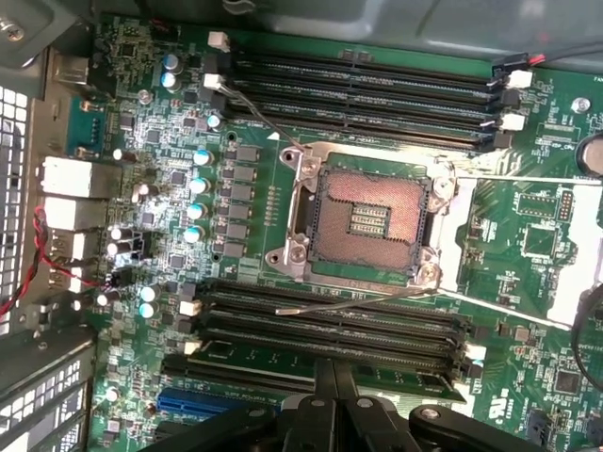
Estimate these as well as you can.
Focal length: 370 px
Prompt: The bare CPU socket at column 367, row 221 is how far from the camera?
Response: It's roughly 0.201m from the lens.

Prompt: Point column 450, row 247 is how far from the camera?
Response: It's roughly 0.189m from the lens.

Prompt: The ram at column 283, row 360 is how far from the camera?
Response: It's roughly 0.193m from the lens.

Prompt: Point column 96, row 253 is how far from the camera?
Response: It's roughly 0.208m from the lens.

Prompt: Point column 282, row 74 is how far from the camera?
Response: It's roughly 0.196m from the lens.

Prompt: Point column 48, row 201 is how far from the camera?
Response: It's roughly 0.180m from the lens.

